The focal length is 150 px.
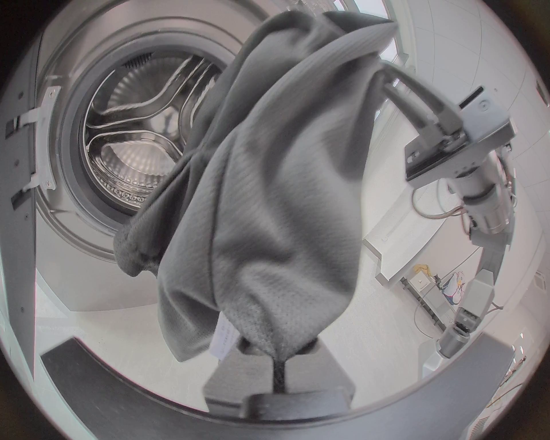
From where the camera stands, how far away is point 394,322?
0.933 m

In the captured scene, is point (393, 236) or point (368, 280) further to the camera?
point (393, 236)

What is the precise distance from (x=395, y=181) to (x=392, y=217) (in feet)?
1.783

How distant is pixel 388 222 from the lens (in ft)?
6.302

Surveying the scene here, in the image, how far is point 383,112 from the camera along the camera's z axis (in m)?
1.523

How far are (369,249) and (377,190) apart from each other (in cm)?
98.9

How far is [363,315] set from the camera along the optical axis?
0.839m

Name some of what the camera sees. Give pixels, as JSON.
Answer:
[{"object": "garment", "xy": [275, 201]}]

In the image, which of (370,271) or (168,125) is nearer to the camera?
(168,125)

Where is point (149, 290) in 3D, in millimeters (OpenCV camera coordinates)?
(-336, 192, 301)

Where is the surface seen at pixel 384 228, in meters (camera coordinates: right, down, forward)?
(1.711, 0.142, 1.974)

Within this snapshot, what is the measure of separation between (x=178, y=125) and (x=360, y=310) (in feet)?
4.619

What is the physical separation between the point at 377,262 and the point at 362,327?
5.015ft

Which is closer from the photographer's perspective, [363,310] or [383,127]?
[363,310]

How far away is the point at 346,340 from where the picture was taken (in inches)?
23.72

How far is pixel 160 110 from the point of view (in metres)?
0.282

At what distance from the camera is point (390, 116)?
1.500 meters

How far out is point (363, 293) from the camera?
1087 mm
